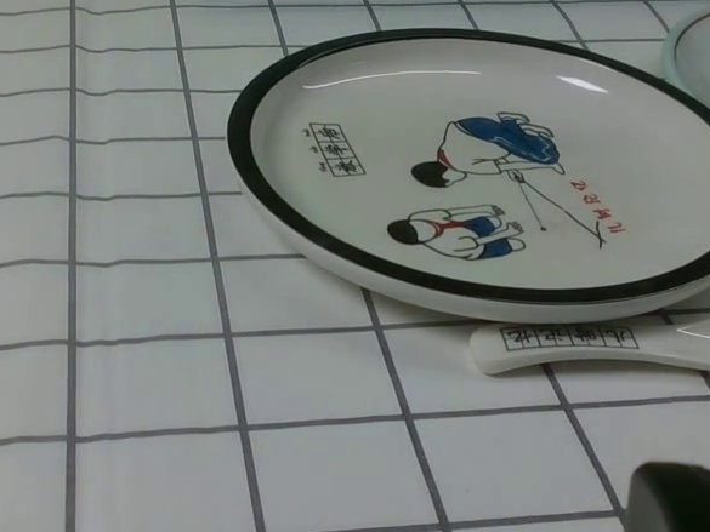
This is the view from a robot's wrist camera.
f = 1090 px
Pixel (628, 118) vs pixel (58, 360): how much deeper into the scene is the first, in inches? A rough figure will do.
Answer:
5
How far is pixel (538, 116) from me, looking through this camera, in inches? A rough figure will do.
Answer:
18
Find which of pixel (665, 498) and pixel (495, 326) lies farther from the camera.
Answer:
pixel (495, 326)
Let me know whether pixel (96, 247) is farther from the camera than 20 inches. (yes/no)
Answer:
no
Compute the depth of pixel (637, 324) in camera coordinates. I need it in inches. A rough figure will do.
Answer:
14
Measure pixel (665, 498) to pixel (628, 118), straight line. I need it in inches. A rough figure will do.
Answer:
14
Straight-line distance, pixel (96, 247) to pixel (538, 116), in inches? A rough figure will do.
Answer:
7
